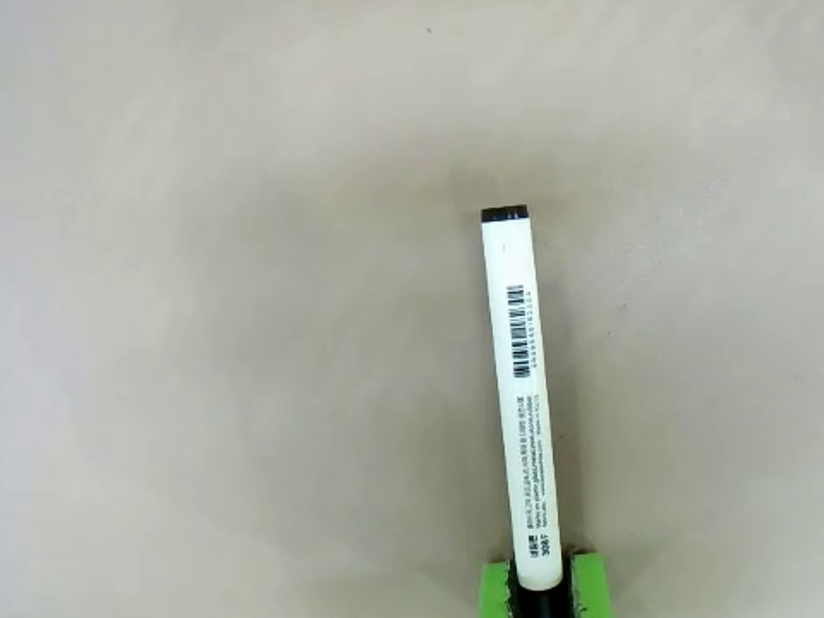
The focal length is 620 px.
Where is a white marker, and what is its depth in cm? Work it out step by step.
Pixel: (507, 230)
Edge pixels: (504, 209), (542, 590)
Span in pixels = √((542 − 504)² + (590 − 209)²) = 383 px
True span ≈ 8.2 cm
Depth = focal length × true span / span in pixels = 620 × 8.2 / 383 = 13.3 cm
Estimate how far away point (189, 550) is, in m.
0.160
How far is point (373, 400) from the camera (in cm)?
14.4
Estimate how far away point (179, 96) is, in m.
0.123
